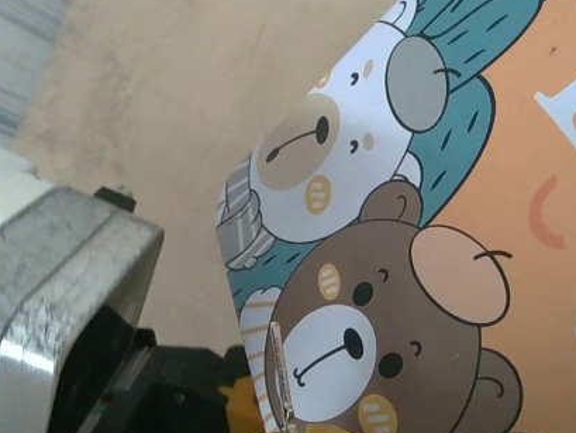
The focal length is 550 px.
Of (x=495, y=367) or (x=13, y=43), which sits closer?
(x=495, y=367)

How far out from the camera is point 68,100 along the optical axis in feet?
1.642

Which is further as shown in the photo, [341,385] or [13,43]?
[13,43]

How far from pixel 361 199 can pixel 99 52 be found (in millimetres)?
413

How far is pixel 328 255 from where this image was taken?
0.130 m

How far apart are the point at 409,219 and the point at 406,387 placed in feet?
0.113

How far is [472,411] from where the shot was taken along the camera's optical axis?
0.092 meters

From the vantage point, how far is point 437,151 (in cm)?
11.4

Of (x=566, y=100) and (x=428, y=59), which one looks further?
(x=428, y=59)

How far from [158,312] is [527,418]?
23.3 cm

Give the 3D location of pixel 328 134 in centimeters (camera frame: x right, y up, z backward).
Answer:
(1.1, 2.1, -14.4)

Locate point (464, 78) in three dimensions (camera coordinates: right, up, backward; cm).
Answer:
(3.6, 2.8, -11.5)

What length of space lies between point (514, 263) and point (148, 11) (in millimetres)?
393

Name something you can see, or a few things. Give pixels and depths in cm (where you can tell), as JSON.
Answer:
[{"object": "key", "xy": [280, 382]}, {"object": "tin", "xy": [555, 203], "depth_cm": 9.3}]

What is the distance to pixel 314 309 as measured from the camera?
12.8 cm

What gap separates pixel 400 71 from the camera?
130mm

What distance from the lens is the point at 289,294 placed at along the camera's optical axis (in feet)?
0.449

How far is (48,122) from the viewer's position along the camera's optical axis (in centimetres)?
52.4
